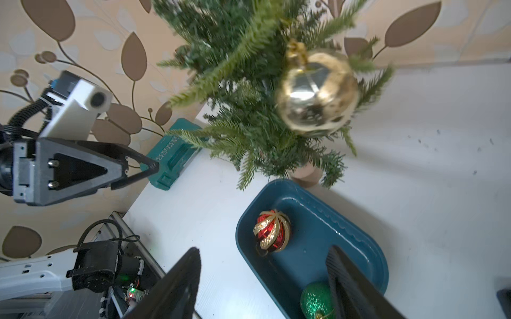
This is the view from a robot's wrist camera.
How far ahead of the fingertips is the green glitter ornament located at column 314, row 301, measured along the gripper's pointing direction? -> 96 mm forward.
From the wrist camera, does the green glitter ornament located at column 314, row 301 show up left or right of the gripper? -> From what I can see, right.
